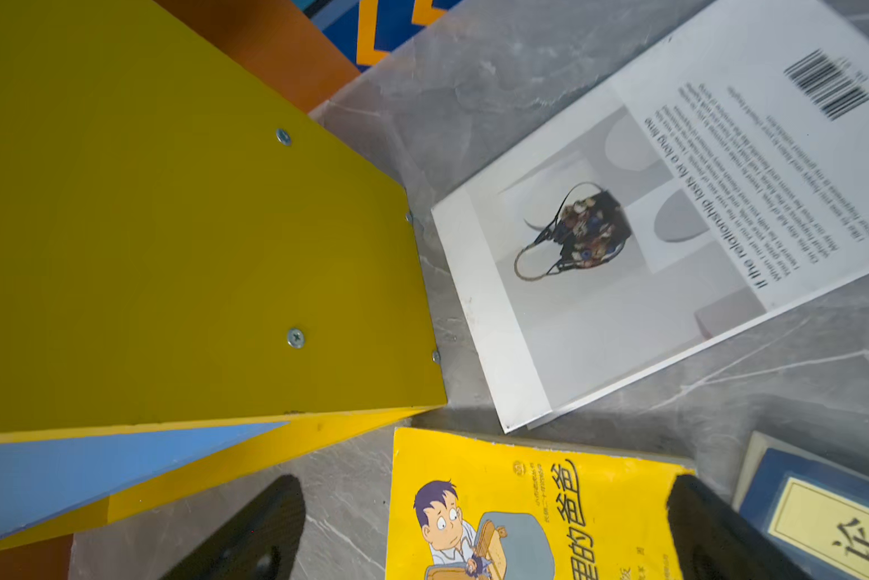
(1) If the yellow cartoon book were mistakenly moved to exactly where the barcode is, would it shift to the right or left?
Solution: Right.
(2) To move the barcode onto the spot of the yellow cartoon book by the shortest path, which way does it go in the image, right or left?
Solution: Left.
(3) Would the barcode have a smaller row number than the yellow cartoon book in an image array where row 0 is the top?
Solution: Yes.
